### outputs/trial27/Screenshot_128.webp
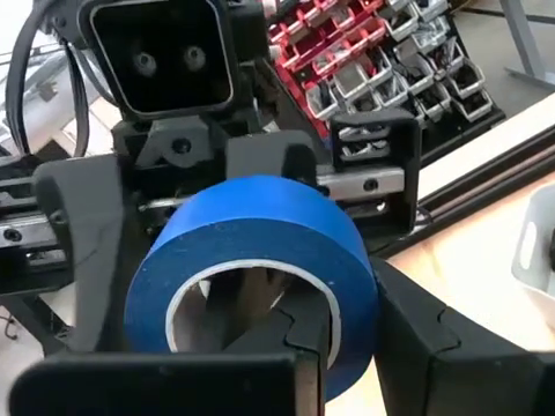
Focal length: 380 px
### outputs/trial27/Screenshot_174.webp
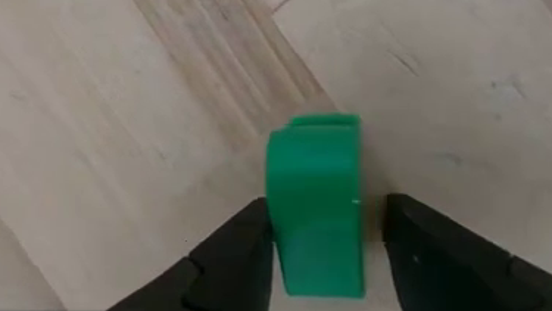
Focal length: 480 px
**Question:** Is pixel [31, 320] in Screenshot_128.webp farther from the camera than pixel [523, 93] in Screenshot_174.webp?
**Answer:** yes

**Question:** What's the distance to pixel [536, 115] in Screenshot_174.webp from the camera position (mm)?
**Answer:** 85

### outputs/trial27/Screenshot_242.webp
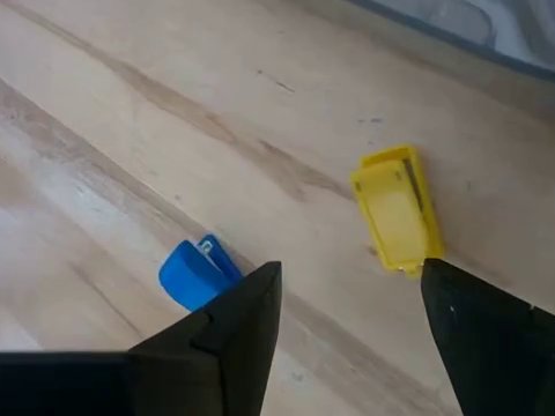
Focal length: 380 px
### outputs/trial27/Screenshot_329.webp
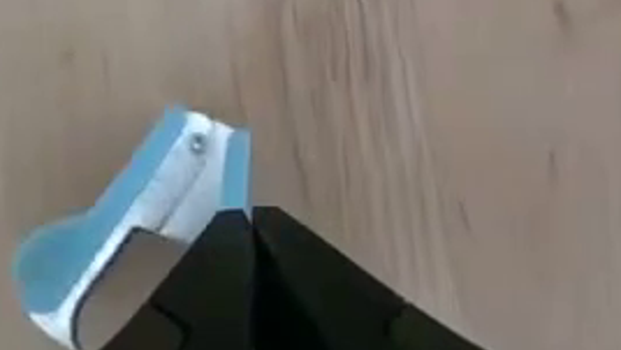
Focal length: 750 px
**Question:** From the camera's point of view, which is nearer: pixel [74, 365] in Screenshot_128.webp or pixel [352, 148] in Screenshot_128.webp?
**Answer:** pixel [74, 365] in Screenshot_128.webp

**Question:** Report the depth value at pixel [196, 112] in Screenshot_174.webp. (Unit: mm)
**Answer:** 97

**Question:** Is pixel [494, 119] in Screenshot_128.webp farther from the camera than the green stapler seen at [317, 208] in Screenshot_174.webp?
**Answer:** yes

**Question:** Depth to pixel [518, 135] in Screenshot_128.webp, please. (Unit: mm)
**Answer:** 576

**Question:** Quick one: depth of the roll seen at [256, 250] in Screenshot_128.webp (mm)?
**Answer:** 81

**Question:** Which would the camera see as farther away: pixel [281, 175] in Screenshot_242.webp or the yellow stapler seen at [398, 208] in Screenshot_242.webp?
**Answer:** pixel [281, 175] in Screenshot_242.webp

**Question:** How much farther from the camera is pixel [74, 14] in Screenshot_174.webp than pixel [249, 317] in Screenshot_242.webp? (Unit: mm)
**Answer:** 25

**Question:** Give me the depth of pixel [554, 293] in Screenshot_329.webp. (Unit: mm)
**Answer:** 170

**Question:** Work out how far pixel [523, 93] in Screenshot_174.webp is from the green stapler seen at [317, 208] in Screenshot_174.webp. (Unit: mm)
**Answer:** 43

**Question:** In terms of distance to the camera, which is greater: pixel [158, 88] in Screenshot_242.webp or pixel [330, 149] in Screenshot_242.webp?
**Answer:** pixel [158, 88] in Screenshot_242.webp

